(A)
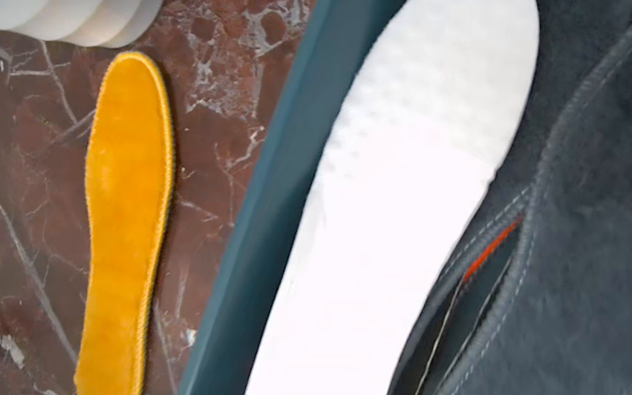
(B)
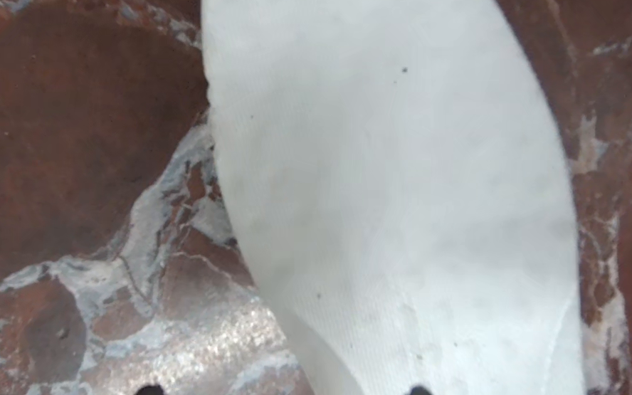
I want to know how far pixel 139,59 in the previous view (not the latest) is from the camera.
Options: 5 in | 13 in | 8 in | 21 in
13 in
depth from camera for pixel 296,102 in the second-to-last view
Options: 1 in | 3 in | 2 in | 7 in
7 in
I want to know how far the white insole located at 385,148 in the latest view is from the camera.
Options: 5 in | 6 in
5 in
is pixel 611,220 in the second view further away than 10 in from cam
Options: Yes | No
No
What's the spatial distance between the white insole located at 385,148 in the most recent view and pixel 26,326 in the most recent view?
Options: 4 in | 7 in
4 in
